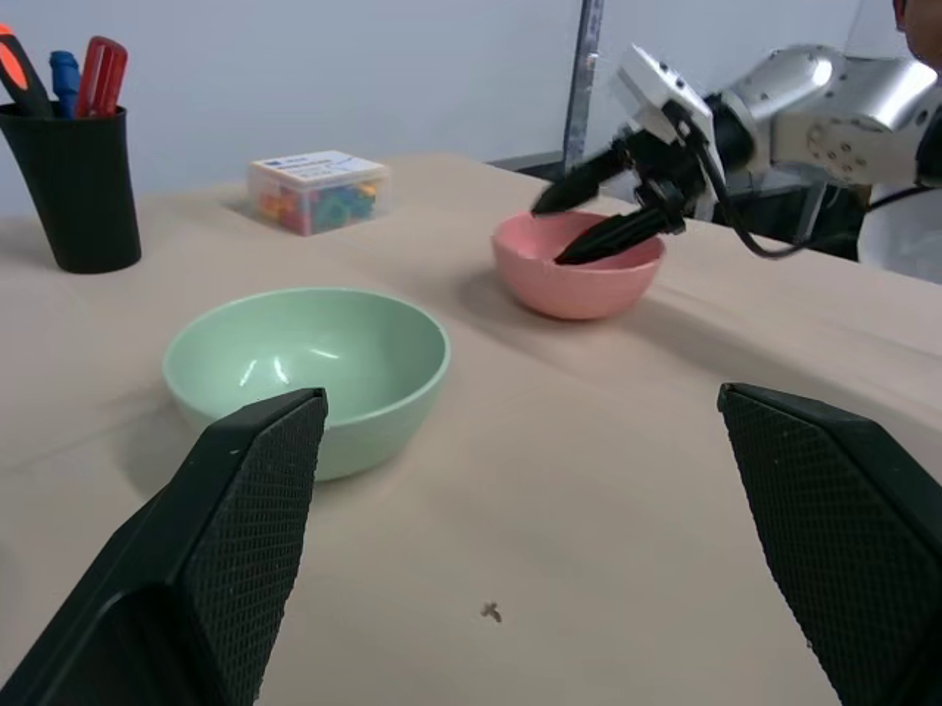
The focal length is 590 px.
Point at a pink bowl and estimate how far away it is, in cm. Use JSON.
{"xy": [573, 287], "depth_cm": 40.4}
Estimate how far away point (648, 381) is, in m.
0.374
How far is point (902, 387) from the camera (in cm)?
38.8
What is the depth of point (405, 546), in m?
0.249
